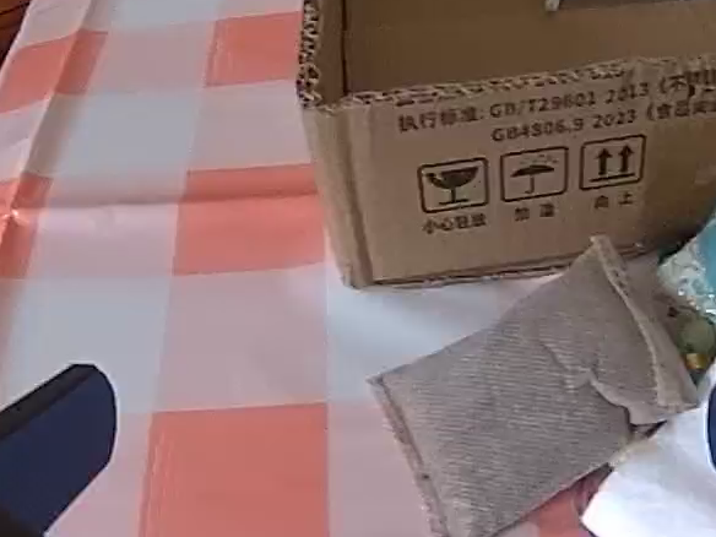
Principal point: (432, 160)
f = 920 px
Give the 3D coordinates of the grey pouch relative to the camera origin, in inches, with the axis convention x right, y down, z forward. (1.3, 2.5, 9.5)
